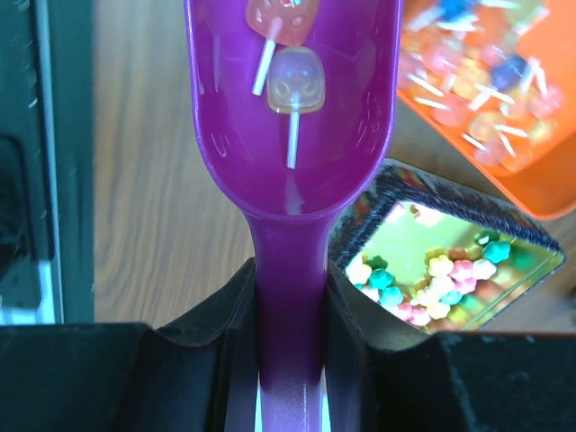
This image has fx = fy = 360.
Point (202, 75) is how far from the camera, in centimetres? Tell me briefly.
The depth of point (202, 75) is 10.5 centimetres.
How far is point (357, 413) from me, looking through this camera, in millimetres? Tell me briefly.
From where the picture was taken, point (357, 413) is about 65 millimetres away.
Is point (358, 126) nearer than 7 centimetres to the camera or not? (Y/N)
N
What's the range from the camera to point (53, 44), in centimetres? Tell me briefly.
The depth of point (53, 44) is 21.0 centimetres.
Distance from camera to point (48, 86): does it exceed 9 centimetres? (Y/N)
Y
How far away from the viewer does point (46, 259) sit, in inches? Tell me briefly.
The estimated depth of point (46, 259) from the camera is 12.6 inches.
